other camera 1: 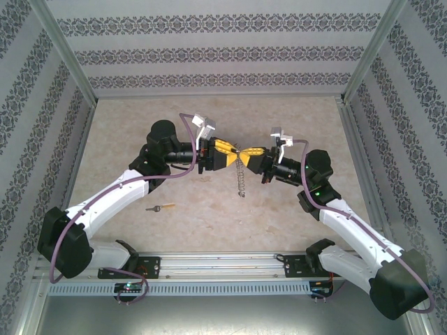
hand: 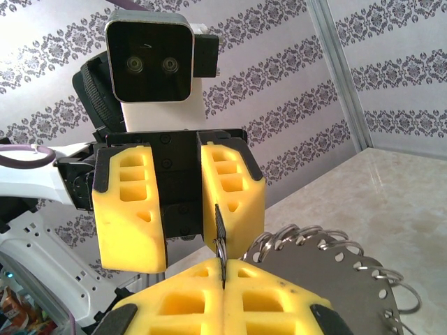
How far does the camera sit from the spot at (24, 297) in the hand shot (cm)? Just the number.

82.4

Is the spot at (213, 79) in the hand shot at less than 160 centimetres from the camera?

Yes

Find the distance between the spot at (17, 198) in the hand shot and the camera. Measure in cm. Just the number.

39.3

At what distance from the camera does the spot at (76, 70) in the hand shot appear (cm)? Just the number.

65.1

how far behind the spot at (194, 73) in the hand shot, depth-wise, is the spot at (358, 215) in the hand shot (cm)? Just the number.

42.8

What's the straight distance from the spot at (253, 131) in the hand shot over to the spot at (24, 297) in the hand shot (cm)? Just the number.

85.2

